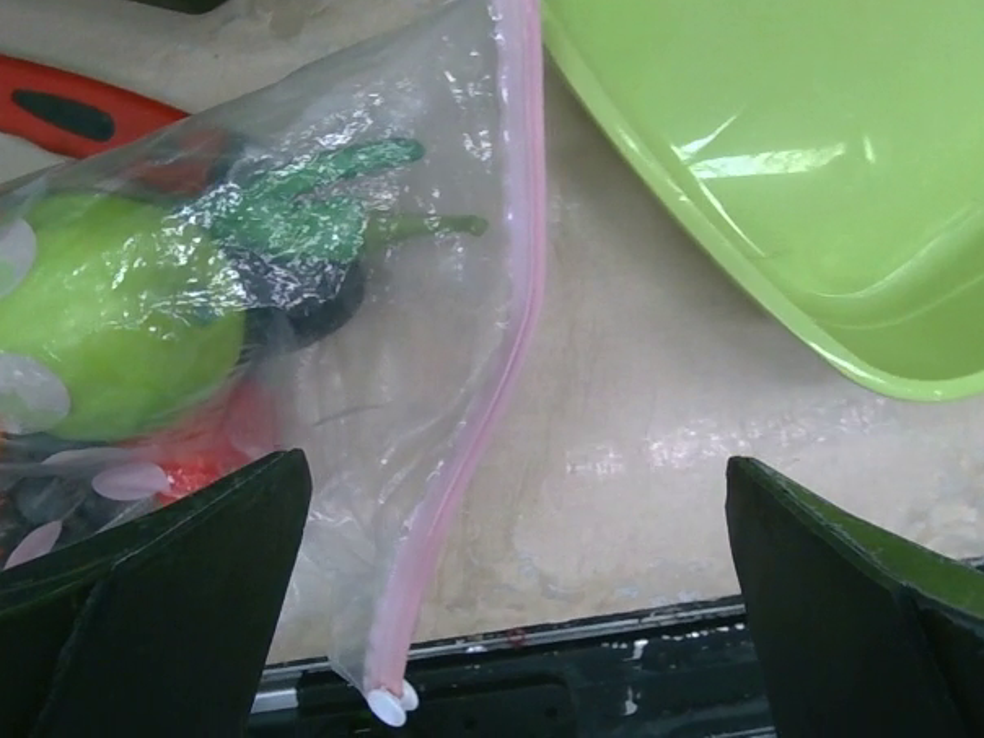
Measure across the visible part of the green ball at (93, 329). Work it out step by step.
Actual size ≈ 7.2 cm
Edge pixels: (93, 194), (93, 440)
Size in pixels = 440 - 194 = 246 px
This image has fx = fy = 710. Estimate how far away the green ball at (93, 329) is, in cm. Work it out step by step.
Depth = focal length · actual size / size in pixels = 710 · 7.2 / 246 = 20.8 cm
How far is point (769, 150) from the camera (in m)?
0.320
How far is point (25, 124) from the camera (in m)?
0.285
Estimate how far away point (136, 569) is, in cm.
8.5
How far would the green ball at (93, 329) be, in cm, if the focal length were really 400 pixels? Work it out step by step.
Depth = focal length · actual size / size in pixels = 400 · 7.2 / 246 = 11.7 cm
